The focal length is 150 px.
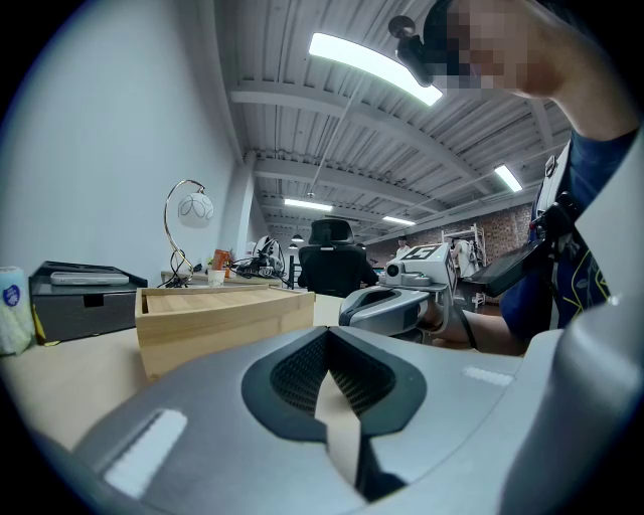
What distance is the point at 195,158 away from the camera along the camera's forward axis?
1.145m

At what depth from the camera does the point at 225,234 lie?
6.974ft

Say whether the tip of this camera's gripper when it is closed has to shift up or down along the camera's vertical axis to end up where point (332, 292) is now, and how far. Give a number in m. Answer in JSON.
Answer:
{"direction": "down", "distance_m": 0.178}

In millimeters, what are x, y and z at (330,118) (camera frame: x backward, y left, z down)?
(-1563, -87, -1788)

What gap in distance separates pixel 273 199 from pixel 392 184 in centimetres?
311.0

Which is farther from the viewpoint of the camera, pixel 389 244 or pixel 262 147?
pixel 389 244

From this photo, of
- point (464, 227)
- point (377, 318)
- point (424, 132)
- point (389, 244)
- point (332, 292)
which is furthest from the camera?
point (389, 244)

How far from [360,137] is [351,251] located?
2064mm

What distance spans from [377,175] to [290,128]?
6.386 ft

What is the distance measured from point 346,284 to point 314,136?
7.324ft

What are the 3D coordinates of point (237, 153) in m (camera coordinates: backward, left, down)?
(-1.976, 1.379, -1.655)

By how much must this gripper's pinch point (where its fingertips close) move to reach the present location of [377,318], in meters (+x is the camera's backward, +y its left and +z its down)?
(-0.010, -0.038, 0.000)

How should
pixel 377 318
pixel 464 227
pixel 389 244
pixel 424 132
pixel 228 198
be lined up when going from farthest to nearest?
pixel 389 244, pixel 464 227, pixel 228 198, pixel 424 132, pixel 377 318

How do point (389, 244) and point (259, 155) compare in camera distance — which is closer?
point (259, 155)

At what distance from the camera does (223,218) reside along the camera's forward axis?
2.182 meters

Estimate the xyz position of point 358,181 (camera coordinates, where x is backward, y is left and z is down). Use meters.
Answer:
(-2.862, -0.708, -1.517)

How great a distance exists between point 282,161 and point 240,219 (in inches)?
54.00

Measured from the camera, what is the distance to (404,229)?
16.009ft

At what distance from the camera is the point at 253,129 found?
5.993ft

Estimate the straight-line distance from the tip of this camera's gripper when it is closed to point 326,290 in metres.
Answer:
0.865

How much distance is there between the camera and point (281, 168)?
2.559 meters

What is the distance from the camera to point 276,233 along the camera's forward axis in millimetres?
5304

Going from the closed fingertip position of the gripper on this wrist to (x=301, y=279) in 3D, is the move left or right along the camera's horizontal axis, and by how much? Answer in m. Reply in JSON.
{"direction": "left", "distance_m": 0.171}

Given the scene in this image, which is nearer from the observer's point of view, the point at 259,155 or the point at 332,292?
the point at 332,292

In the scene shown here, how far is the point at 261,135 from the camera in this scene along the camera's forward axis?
1949 mm

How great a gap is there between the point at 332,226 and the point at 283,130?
6.585 ft

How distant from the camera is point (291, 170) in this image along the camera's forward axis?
2582 mm
